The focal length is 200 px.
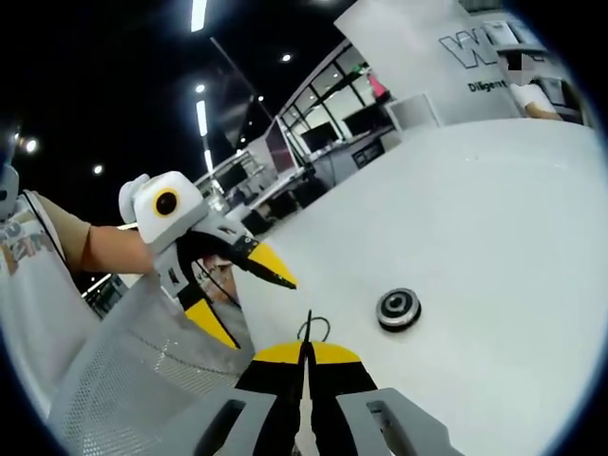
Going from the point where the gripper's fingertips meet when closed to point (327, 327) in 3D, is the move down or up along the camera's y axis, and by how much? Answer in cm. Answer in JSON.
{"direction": "down", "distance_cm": 3.6}

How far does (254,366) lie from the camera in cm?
7.0

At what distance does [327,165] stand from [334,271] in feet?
7.213

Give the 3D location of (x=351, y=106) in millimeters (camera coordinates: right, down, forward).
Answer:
(815, -2461, 3030)

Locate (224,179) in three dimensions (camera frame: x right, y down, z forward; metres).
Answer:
(-1.493, -1.132, 3.339)

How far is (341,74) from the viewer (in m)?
2.635

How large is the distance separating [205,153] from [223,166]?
650 mm

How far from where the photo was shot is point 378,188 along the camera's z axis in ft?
1.578

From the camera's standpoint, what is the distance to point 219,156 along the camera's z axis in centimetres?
412.3

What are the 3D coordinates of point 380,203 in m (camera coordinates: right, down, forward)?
(0.158, -0.080, 0.405)

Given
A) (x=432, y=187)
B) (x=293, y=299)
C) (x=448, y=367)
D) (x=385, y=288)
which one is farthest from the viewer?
(x=432, y=187)

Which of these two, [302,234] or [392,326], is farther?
[302,234]

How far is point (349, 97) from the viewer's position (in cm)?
290.5

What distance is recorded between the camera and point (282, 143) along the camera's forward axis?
744 millimetres

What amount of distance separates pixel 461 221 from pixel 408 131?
5.614 feet

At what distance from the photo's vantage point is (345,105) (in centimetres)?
309.6

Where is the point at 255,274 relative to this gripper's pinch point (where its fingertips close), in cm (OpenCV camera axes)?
(-4.8, -3.3, 4.2)

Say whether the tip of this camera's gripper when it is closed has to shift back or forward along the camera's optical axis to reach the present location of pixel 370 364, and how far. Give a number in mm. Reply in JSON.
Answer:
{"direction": "forward", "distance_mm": 21}

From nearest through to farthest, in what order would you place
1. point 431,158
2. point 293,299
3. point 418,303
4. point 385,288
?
point 418,303 → point 385,288 → point 293,299 → point 431,158

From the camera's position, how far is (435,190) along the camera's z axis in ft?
1.060

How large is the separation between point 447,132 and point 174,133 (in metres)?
3.612

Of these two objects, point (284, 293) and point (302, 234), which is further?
point (302, 234)

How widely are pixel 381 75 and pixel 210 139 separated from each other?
128.95 inches

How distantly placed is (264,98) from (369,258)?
435.5 cm

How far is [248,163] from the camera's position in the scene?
168.54 inches

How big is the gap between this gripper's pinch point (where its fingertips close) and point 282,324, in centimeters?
14.4

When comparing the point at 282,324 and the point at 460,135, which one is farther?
the point at 460,135
